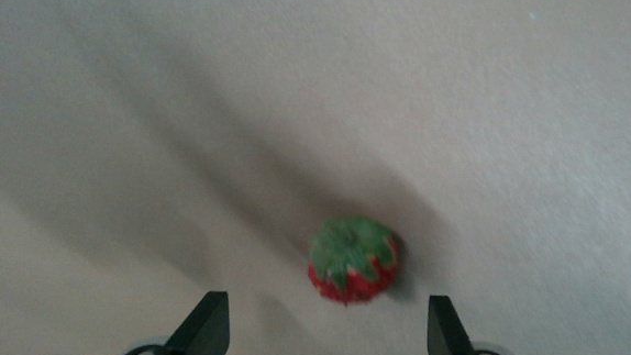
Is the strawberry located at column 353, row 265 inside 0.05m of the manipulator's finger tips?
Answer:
yes
